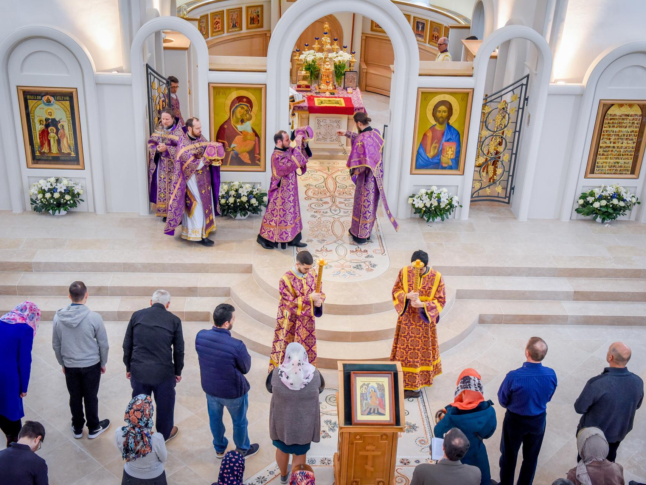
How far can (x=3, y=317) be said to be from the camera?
21.5 feet

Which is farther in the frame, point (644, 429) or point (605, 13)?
point (605, 13)

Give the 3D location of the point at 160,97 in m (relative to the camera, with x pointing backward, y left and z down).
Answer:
(-12.24, 2.82, -2.51)

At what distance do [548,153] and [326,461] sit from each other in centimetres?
708

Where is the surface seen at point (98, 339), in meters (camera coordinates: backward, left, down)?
(-6.99, 2.22, 0.96)

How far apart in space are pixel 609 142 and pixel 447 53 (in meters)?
4.09

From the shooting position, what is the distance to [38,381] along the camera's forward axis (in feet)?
27.9

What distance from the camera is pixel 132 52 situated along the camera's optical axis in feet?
35.4

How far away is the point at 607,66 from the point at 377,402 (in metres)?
7.73

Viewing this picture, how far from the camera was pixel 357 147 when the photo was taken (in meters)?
10.3

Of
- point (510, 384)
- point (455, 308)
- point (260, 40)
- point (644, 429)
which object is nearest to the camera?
point (510, 384)

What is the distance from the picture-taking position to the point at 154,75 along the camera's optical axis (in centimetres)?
1183

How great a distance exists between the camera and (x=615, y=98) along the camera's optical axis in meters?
11.6

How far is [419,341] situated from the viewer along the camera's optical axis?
8094 mm

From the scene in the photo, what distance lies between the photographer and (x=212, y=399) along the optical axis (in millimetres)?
6856

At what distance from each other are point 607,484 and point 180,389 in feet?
16.2

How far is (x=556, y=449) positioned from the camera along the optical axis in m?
7.77

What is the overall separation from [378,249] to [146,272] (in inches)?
138

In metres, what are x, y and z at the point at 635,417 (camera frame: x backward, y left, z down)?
(-8.35, -3.68, 2.06)

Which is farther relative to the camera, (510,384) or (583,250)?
(583,250)

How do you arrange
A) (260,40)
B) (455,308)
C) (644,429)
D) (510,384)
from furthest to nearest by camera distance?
(260,40) > (455,308) > (644,429) > (510,384)

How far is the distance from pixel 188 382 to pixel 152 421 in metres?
3.19

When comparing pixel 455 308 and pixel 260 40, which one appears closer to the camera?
pixel 455 308
